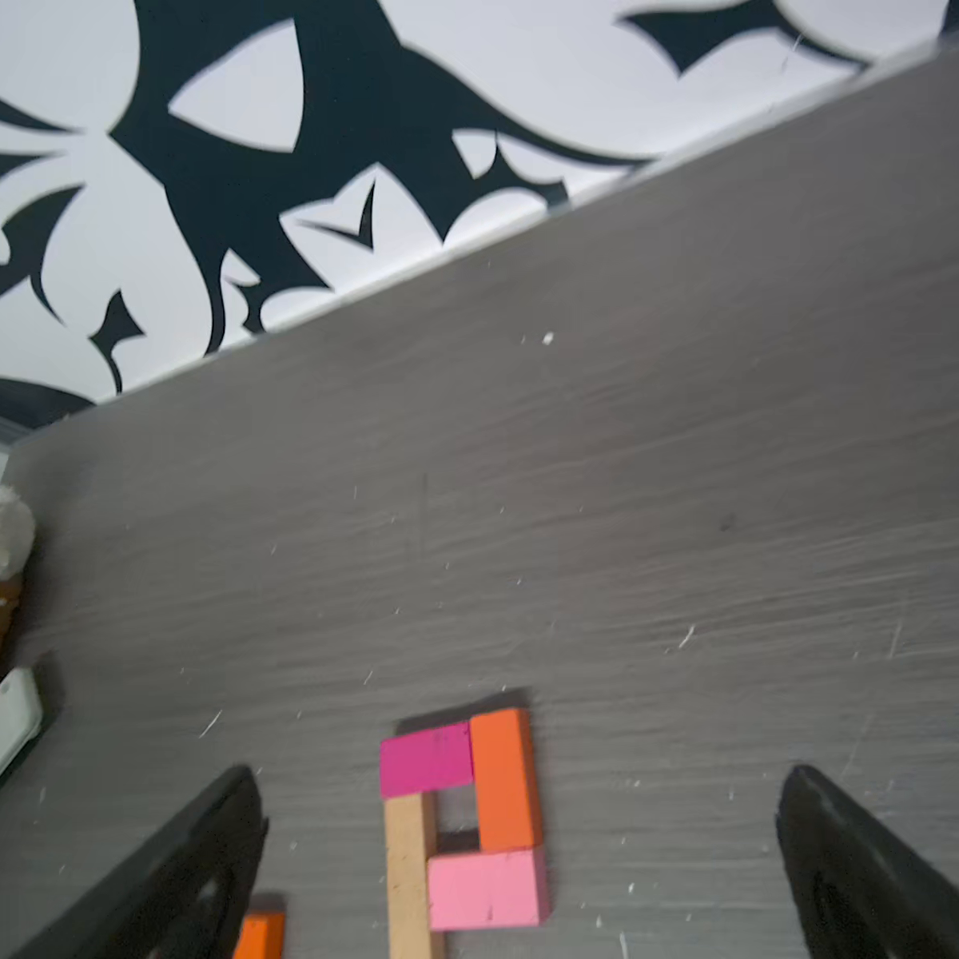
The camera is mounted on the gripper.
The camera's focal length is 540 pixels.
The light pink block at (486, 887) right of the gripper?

no

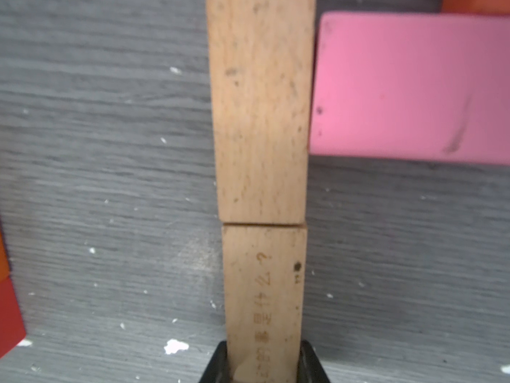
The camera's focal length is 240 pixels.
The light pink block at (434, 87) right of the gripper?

yes

